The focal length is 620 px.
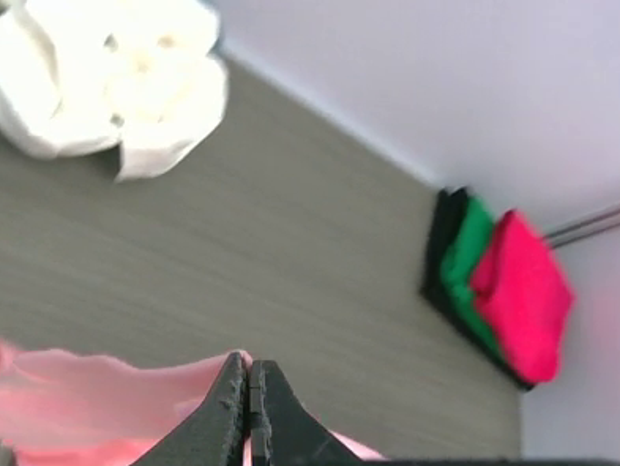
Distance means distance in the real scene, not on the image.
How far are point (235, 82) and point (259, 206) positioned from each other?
174 mm

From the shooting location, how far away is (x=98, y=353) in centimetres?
58.1

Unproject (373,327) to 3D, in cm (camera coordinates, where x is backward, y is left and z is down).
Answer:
(-83.9, -8.5, 12.9)

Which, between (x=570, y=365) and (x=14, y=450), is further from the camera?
(x=570, y=365)

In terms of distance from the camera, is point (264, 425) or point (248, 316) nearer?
point (264, 425)

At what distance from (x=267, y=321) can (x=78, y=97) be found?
0.33 m

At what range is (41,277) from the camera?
0.57m

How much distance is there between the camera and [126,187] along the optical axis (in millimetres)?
667

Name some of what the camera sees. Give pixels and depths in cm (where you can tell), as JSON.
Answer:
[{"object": "pink shirt", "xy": [76, 402]}, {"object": "white shirts", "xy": [76, 35], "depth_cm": 53.9}, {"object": "red shirt", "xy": [522, 296], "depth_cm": 92.9}]

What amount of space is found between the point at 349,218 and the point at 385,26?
10.00 inches

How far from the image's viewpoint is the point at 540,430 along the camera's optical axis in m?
1.01

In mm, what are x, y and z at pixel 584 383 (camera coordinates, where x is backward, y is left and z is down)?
(-997, -437, 240)

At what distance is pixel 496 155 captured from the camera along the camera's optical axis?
979 mm

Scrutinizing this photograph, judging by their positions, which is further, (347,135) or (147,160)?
(347,135)

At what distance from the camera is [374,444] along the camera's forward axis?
0.77 metres

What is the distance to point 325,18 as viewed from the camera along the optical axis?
786 millimetres

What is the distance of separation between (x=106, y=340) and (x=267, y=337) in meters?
0.20

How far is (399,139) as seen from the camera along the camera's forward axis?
0.97 meters
